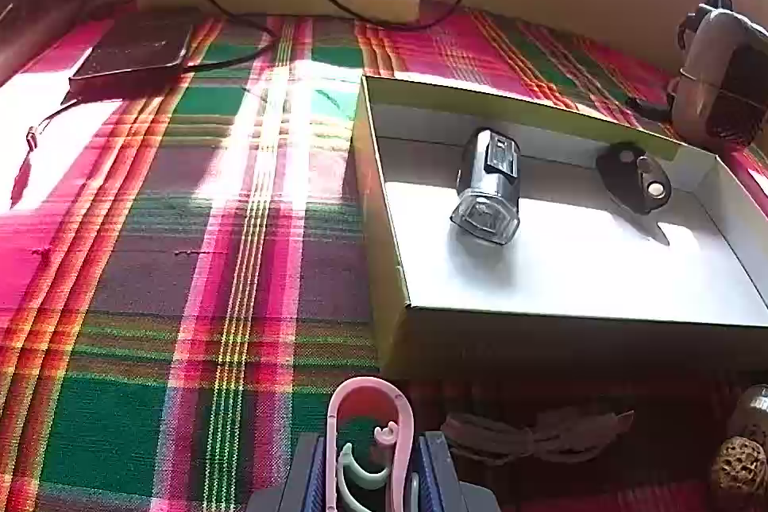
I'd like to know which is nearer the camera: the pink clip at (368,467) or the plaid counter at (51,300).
the pink clip
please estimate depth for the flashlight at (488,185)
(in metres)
about 0.195 metres
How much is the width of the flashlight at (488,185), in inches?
about 1.0 inches
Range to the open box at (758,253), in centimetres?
about 22.6 centimetres
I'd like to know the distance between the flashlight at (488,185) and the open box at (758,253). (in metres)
about 0.190 metres
